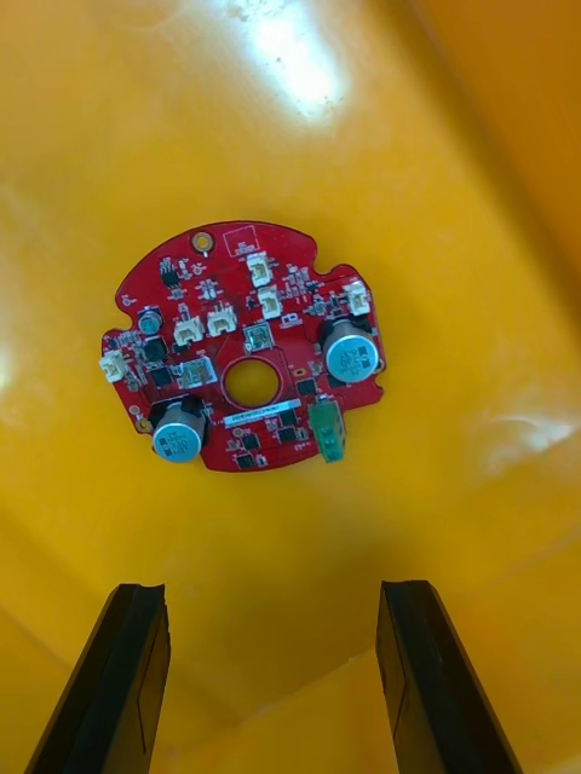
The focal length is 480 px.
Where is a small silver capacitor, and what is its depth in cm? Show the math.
Position in the image: (347, 353)
Opposite edges: (324, 338), (376, 370)
Apparent size = √((376 − 324)² + (370 − 338)²) = 61 px
Real size ≈ 1.8 cm
Depth = focal length × real size ÷ apparent size = 480 × 1.8 ÷ 61 = 14.2 cm
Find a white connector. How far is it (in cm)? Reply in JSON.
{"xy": [259, 270], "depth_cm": 14.5}
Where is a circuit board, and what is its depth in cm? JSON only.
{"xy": [190, 310], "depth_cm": 15.1}
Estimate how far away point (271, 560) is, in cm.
19.5
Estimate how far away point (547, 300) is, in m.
0.160
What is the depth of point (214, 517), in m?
0.189
